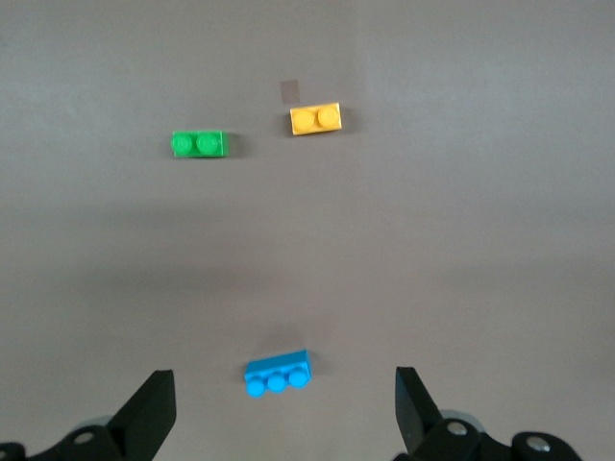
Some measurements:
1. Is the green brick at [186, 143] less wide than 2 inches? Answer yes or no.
yes
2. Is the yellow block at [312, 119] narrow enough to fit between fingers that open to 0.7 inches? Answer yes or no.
no
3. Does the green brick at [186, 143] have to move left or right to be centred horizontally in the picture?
right
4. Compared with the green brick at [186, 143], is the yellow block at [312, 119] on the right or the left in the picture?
right
